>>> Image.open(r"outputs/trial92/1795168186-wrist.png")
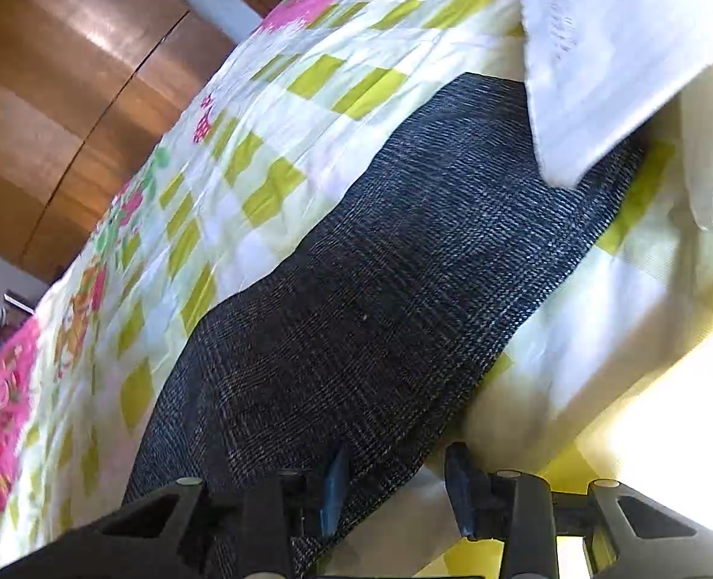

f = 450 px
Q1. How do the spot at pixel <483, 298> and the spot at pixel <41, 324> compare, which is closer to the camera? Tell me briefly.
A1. The spot at pixel <483, 298> is nearer.

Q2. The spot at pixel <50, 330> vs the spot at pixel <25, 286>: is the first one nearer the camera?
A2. Yes.

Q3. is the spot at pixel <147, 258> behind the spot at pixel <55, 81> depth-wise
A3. No.

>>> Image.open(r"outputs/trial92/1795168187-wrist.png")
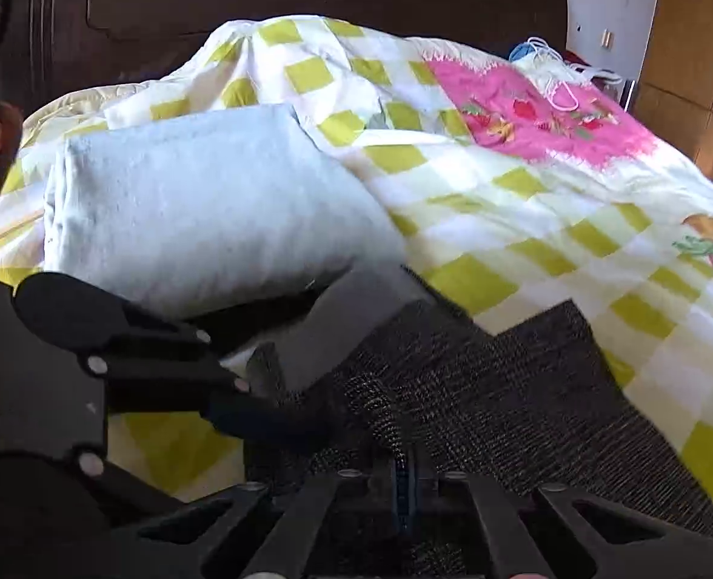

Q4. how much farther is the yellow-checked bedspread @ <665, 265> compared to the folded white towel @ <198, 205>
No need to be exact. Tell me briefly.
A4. Roughly 14 centimeters farther from the camera.

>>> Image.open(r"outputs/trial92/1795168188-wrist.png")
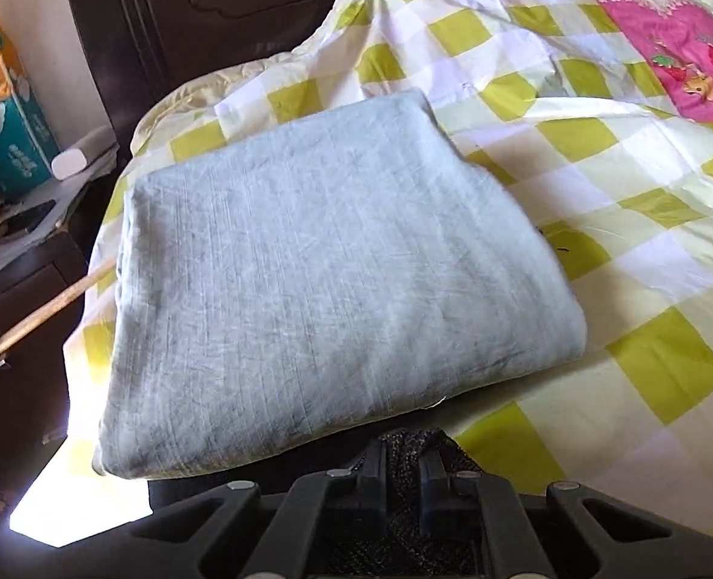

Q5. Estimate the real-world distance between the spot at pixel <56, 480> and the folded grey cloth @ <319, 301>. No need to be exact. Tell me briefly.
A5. I get 20 centimeters.

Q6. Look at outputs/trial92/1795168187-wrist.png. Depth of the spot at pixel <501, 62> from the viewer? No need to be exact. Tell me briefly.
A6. I'd say 84 centimeters.

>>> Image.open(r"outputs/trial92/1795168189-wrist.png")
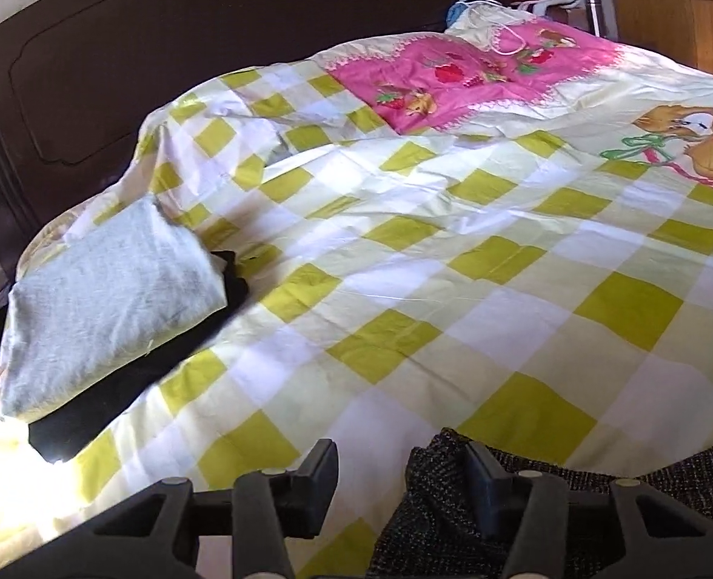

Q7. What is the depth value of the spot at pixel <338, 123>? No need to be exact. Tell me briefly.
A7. That's 69 centimeters.

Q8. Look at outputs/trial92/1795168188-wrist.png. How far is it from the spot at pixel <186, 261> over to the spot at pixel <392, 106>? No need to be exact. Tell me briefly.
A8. approx 15 centimeters

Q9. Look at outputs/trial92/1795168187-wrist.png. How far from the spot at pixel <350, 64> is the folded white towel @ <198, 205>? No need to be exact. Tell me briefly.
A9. 45 centimeters

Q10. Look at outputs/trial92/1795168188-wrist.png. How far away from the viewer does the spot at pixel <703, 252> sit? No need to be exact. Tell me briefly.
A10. Depth: 24 centimeters.

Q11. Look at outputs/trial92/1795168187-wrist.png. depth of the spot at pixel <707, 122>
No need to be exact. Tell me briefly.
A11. It's about 159 centimeters away.

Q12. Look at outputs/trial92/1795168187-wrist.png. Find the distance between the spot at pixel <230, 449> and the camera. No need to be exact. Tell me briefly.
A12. Depth: 21 centimeters.

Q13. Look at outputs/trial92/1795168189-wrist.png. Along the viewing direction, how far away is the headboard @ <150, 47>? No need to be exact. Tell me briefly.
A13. Looks like 79 centimeters.

